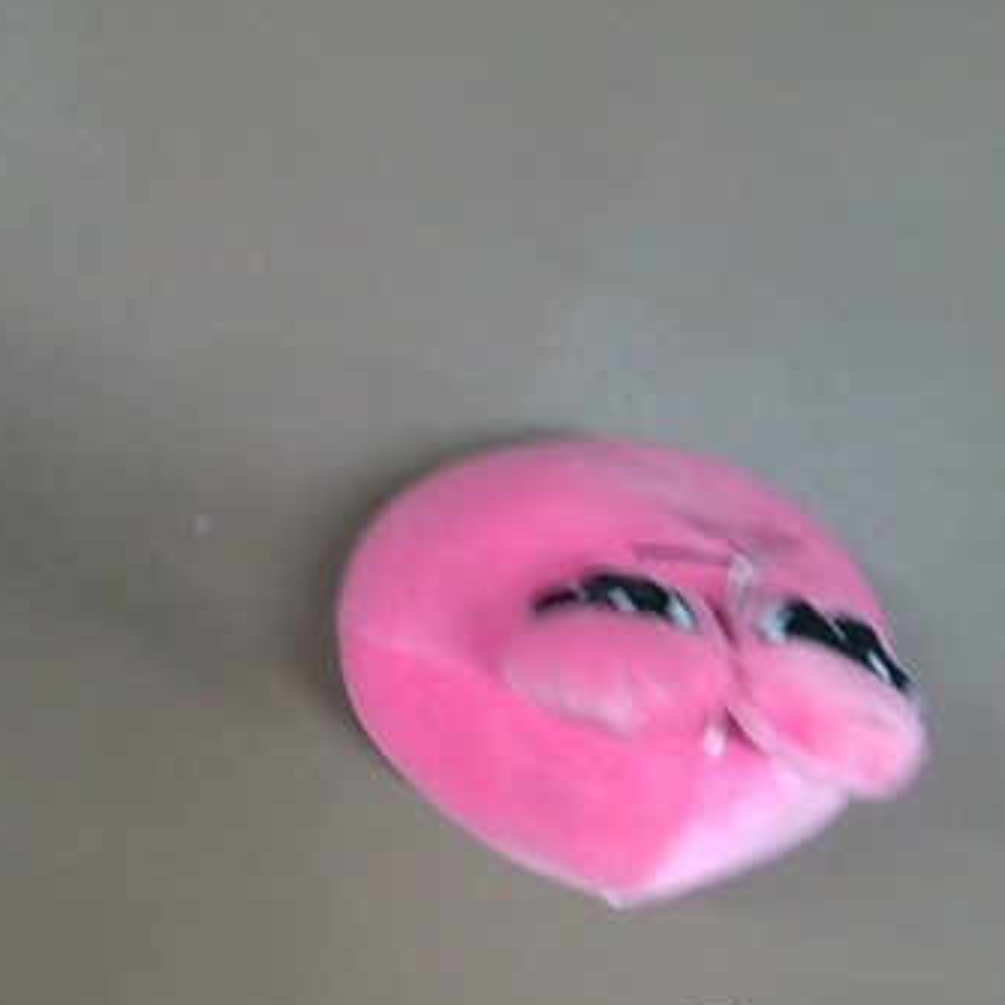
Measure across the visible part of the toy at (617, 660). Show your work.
Physical span ≈ 15.2 cm
Opposite edges: (520, 447), (716, 877)
Span in the image = √((716 - 520)² + (877 - 447)²) = 473 px
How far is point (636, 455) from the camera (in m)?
0.385
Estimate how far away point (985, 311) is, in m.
0.450
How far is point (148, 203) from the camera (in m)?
0.451
